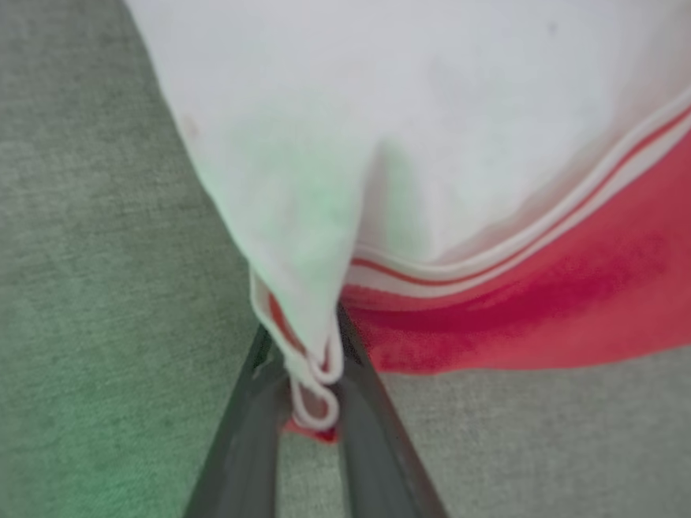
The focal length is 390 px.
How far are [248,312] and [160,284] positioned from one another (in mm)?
20

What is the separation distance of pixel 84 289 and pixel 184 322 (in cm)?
2.2

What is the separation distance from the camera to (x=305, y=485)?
95mm

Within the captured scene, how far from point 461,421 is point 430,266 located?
0.045m

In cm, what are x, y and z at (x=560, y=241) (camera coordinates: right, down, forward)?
(5.2, -0.4, 9.8)

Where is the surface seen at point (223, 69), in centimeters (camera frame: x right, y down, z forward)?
(-2.5, -3.8, 7.3)

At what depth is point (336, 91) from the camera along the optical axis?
7.8cm

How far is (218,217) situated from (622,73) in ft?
0.333

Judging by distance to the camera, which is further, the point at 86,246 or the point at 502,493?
the point at 502,493

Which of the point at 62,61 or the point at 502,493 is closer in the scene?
the point at 62,61

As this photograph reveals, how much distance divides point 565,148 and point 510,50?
1.02 inches

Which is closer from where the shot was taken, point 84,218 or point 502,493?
point 84,218

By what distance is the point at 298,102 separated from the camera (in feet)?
0.253

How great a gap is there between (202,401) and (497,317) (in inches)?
2.89

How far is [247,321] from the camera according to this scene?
0.084 metres

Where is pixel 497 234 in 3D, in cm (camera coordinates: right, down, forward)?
(3.4, -0.6, 9.2)

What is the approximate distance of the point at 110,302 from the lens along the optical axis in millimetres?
76

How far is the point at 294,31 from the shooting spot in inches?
2.95

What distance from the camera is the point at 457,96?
0.279 feet

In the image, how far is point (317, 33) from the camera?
76 millimetres

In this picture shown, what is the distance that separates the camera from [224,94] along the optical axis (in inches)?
2.91
